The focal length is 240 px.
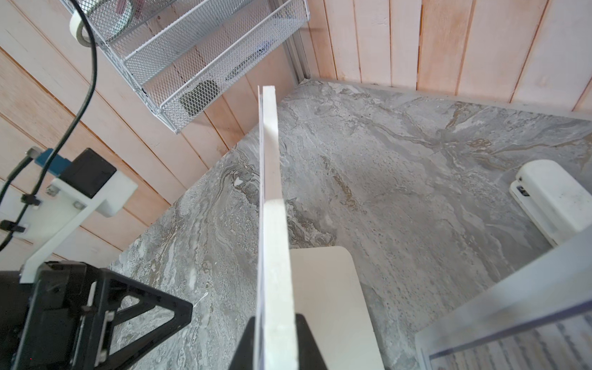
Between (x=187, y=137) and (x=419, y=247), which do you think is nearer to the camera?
(x=419, y=247)

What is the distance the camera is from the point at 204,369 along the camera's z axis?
270 millimetres

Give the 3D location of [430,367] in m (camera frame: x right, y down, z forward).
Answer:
(0.109, 0.138, 0.198)

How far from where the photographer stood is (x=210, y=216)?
430 millimetres

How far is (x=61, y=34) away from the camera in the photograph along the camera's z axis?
0.330 metres

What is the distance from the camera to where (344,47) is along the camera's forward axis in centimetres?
52.8

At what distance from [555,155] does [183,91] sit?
0.491 metres

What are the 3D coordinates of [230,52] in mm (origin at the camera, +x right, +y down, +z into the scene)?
(-115, -213, 413)

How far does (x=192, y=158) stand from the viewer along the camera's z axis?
20.68 inches

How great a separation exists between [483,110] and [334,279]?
1.018ft

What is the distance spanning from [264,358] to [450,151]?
14.33 inches

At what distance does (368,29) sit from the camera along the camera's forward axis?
18.42 inches

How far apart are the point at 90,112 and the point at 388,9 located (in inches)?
20.81

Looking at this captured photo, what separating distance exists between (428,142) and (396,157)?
0.049 metres

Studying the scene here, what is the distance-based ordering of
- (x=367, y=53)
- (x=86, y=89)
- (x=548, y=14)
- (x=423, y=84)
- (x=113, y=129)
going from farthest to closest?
(x=367, y=53) > (x=423, y=84) > (x=113, y=129) > (x=86, y=89) > (x=548, y=14)

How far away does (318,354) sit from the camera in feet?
0.234

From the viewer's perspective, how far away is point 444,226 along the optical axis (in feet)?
0.932

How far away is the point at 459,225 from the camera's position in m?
0.280

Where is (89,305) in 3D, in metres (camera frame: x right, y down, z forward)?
(-0.123, 0.067, 0.131)

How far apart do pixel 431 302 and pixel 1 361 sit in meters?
0.320

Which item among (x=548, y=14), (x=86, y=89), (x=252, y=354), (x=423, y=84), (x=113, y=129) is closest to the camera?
(x=252, y=354)

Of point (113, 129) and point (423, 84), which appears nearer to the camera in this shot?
point (113, 129)

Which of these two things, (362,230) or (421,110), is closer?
(362,230)
